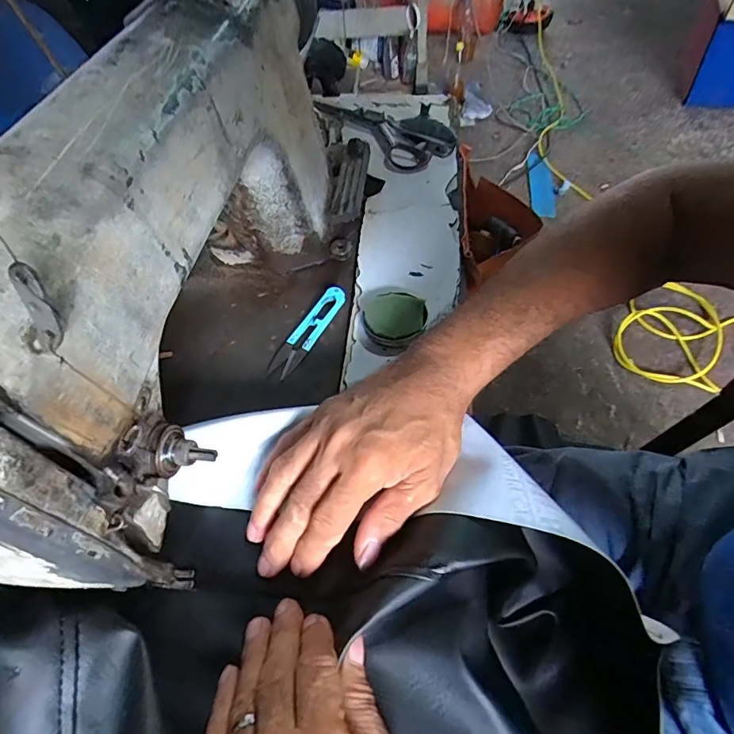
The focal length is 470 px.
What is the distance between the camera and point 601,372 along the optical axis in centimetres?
120.7

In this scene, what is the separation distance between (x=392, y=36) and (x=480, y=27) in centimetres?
41.1

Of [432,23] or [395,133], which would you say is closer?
[395,133]

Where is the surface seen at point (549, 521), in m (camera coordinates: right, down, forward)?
(0.108, 0.091, 0.274)

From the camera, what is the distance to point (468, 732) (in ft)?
0.786

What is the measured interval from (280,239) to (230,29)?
0.172 meters

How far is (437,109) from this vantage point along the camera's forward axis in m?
0.577

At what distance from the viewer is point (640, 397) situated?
1165mm

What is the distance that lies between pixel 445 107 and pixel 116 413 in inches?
22.62

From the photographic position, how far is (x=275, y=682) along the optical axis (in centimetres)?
22.4

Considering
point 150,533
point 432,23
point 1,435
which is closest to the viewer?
point 1,435

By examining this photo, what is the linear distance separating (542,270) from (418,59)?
2152 mm

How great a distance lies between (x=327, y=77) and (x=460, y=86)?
797mm

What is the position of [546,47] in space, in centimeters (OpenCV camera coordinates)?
(82.7, -147.3, 214.6)

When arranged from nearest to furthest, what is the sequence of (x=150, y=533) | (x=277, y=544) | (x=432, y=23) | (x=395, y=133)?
(x=150, y=533) → (x=277, y=544) → (x=395, y=133) → (x=432, y=23)

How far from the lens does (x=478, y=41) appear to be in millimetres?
2168

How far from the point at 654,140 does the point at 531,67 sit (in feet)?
2.425

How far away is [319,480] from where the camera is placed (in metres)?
0.281

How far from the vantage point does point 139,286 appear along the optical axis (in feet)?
0.633

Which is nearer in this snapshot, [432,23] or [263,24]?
[263,24]

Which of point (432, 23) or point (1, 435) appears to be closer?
point (1, 435)

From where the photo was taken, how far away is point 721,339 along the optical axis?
4.042 ft

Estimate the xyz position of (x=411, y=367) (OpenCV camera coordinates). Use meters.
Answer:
(0.030, 0.000, 0.314)
